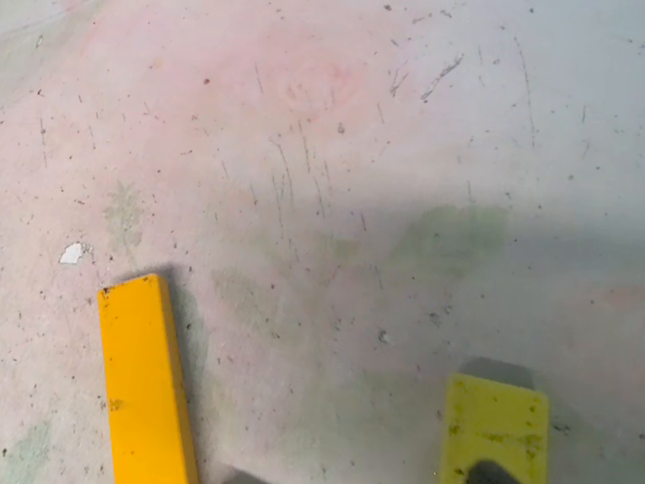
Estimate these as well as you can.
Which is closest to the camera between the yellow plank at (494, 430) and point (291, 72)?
yellow plank at (494, 430)
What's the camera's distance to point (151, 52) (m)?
0.296
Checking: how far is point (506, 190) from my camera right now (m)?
0.254
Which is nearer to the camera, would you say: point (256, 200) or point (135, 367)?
point (135, 367)
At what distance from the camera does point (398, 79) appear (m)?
0.275
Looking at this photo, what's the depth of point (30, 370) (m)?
0.247
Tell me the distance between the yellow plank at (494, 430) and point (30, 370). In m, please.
0.188
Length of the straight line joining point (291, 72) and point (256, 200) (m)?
0.066
